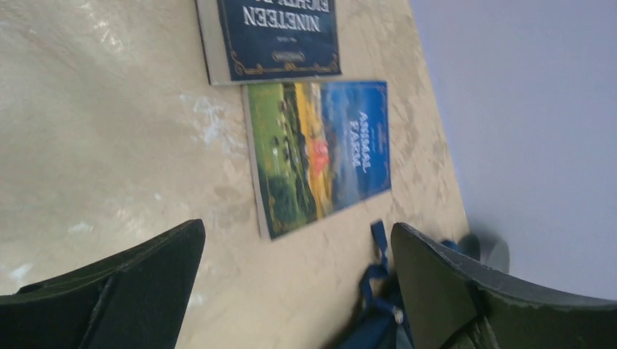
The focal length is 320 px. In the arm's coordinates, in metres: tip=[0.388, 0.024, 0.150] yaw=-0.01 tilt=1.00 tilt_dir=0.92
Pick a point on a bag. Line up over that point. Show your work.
Bag: pixel (382, 332)
Going straight down, the gripper lands at: (179, 192)
Offset right in the image: about 0.225 m
Offset up in the image: about -0.194 m
Image right, in the arm's axes = (cos(yaw), sin(yaw)) = (cos(-0.01), sin(-0.01)) = (1.000, -0.010)
Image up, in the arm's axes = (-sin(yaw), cos(yaw)) = (0.010, 1.000)
Move = offset right * image right + offset up * image up = 0.225 * (1.000, -0.010) + (-0.194) * (0.010, 1.000) = (0.223, -0.196) m
Goal = tip + move = (0.388, 0.024) + (0.223, -0.196) = (0.611, -0.172) m
Distance to move = sqrt(0.223^2 + (-0.196)^2) = 0.297 m
Lined up before the move (within 0.02 m)? 0.297 >= 0.02, so no
